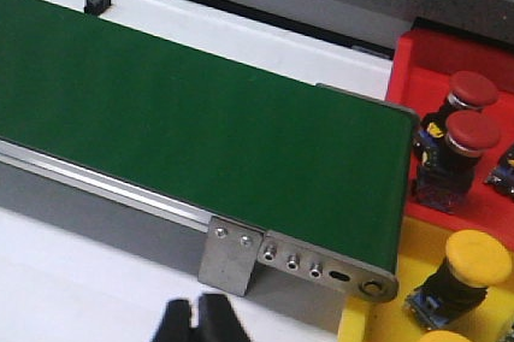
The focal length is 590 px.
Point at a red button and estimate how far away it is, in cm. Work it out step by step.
Position in the image: (476, 89)
Opposite edges: (452, 77), (495, 101)
Size in the image = √((495 − 452)² + (101 − 77)²) = 49 px
True size ≈ 3.5 cm
Distance from the camera = focal length × true size / size in the image = 590 × 3.5 / 49 = 42.1 cm
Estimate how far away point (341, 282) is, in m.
0.35
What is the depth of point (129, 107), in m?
0.41
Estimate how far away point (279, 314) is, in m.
0.39
